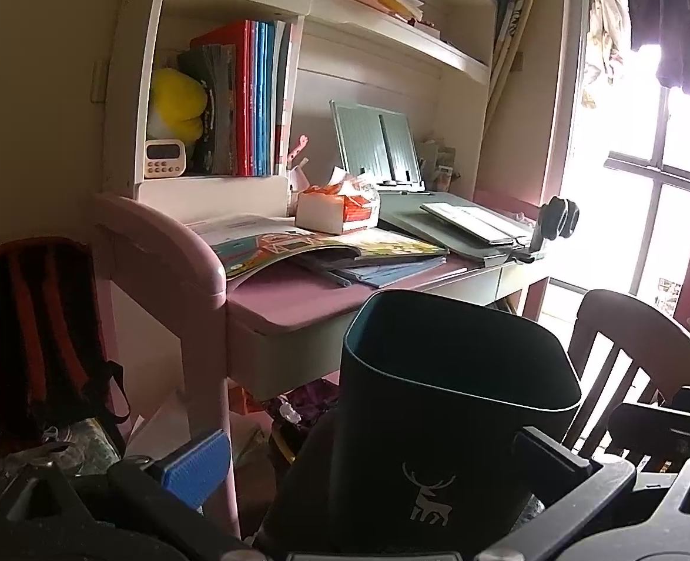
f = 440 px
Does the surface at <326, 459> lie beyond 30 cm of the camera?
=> Yes
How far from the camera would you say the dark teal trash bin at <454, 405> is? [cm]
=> About 30.6 cm
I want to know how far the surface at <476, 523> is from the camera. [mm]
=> About 336 mm
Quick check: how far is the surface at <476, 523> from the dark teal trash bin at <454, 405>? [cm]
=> About 13.3 cm
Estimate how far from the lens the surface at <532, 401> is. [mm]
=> About 448 mm
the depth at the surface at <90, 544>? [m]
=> About 0.053 m
